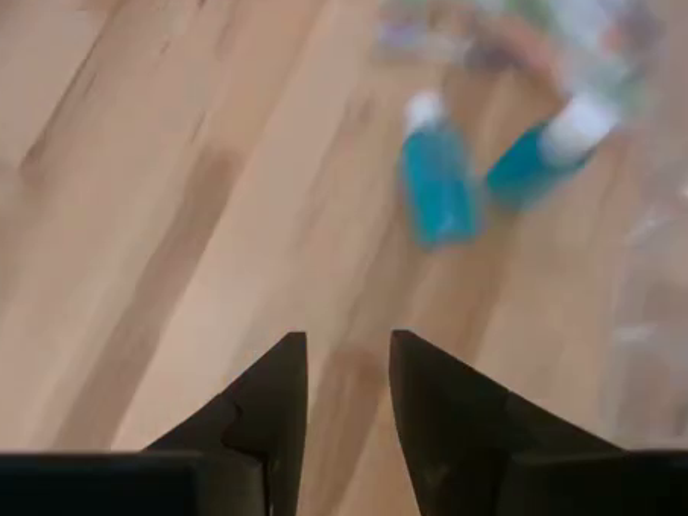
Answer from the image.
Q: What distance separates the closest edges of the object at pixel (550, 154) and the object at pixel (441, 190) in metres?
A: 0.009
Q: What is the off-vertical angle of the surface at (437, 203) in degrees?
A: 71
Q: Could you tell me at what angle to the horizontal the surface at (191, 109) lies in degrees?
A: 0
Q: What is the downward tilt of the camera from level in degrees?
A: 76
